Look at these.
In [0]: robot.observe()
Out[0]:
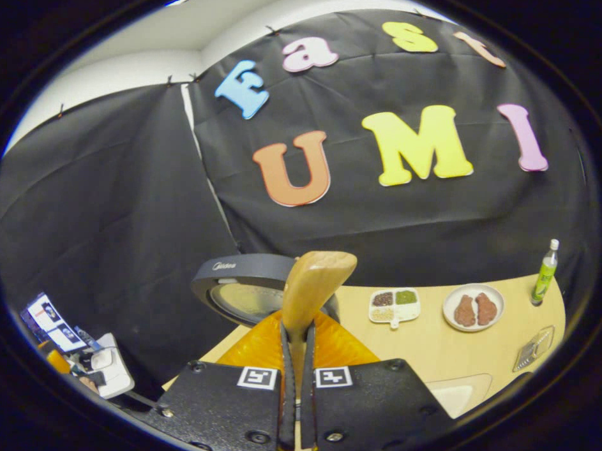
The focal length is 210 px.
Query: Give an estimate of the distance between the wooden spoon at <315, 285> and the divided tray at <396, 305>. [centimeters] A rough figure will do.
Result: roughly 59cm
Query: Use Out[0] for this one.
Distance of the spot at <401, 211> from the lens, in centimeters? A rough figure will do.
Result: roughly 67cm
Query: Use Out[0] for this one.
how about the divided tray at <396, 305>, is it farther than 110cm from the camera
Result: no
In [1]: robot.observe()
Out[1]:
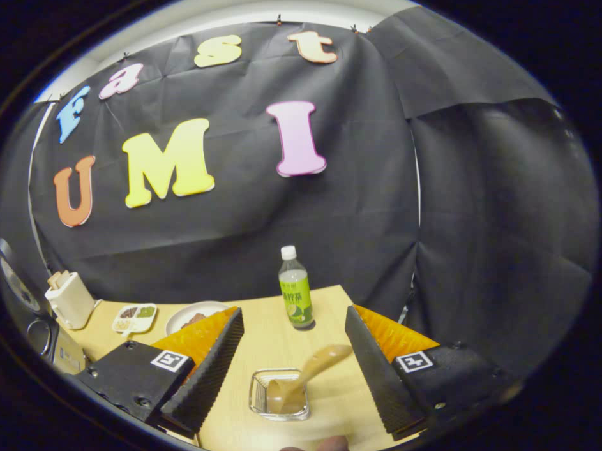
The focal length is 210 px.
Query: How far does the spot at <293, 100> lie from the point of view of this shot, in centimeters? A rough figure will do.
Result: roughly 62cm
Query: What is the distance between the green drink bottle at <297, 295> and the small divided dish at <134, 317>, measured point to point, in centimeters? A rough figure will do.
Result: roughly 53cm
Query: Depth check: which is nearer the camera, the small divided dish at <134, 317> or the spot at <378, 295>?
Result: the small divided dish at <134, 317>
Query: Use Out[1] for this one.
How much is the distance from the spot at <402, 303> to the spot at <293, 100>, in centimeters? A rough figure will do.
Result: roughly 107cm
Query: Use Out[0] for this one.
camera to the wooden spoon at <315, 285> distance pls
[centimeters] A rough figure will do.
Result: roughly 10cm
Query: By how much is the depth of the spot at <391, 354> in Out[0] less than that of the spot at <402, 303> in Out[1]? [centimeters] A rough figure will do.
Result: 43cm
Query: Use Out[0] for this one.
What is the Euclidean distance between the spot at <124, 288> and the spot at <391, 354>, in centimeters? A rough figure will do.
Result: roughly 122cm
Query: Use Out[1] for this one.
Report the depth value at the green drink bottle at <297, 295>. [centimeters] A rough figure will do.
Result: roughly 40cm
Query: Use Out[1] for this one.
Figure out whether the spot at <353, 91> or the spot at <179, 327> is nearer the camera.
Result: the spot at <179, 327>
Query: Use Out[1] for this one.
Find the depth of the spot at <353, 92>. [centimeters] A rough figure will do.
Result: roughly 63cm
